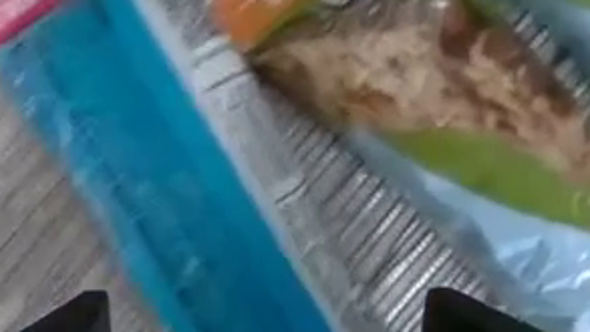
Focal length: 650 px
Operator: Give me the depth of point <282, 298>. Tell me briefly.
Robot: Point <282, 298> has a depth from the camera of 9.8 centimeters.
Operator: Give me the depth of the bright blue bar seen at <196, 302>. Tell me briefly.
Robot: The bright blue bar seen at <196, 302> has a depth from the camera of 9.7 centimeters.
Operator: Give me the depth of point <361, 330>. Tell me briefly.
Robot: Point <361, 330> has a depth from the camera of 10.5 centimeters.
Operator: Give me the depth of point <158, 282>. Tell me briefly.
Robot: Point <158, 282> has a depth from the camera of 9.7 centimeters.
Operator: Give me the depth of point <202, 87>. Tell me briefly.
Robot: Point <202, 87> has a depth from the camera of 9.8 centimeters.
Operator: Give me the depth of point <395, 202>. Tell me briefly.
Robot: Point <395, 202> has a depth from the camera of 11.8 centimeters.
